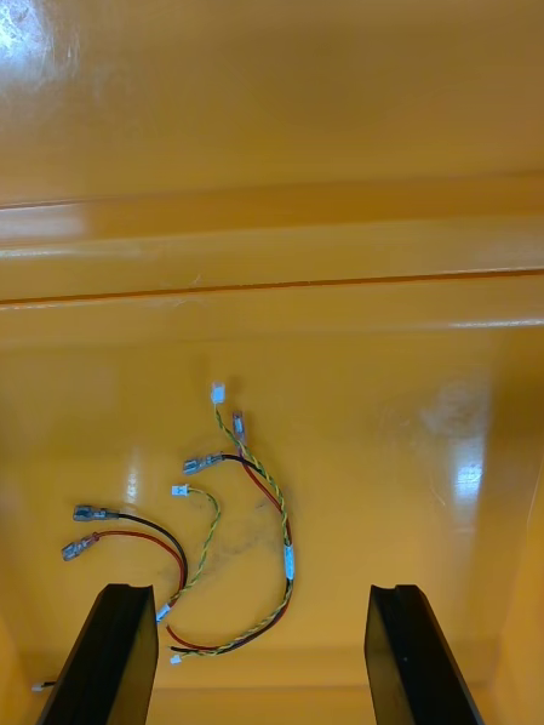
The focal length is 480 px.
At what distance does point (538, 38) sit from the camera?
16.3cm

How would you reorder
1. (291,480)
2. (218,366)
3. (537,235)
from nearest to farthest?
(537,235) < (218,366) < (291,480)

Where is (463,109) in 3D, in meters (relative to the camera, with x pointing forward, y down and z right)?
(0.171, -0.090, 0.068)

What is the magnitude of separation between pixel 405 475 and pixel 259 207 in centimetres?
15.1

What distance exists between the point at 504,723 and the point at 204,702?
185 millimetres

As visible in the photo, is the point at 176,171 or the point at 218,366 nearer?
the point at 176,171

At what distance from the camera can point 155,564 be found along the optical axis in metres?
0.26

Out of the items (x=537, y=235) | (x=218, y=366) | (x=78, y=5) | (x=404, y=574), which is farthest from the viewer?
(x=404, y=574)

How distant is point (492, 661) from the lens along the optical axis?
0.29 meters

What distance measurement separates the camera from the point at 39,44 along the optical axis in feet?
0.52

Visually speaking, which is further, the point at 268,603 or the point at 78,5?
the point at 268,603

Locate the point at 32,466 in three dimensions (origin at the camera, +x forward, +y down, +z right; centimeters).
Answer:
(23.1, 5.1, -11.8)

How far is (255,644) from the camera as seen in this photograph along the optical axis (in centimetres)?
28.7

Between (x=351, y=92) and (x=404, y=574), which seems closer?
(x=351, y=92)

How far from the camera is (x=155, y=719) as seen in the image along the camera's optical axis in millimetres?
297

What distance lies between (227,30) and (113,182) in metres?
0.07

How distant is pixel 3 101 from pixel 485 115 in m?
0.17

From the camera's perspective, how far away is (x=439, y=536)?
0.25 m

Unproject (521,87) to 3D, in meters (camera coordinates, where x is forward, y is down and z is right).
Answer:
(0.168, -0.096, 0.088)

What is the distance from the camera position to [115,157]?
17.5 cm

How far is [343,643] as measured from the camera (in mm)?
288

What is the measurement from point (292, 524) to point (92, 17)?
0.752ft

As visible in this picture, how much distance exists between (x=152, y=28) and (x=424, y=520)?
245 mm
